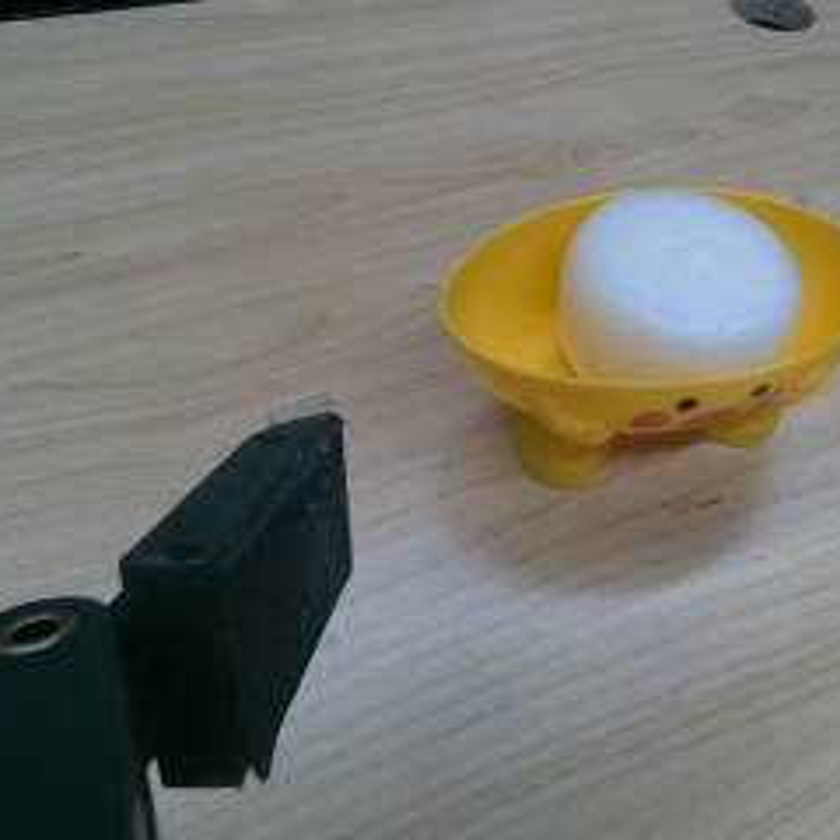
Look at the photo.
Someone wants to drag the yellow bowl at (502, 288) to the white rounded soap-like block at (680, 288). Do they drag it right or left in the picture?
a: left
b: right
b
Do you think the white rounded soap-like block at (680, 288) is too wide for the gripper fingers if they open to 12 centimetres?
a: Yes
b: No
b
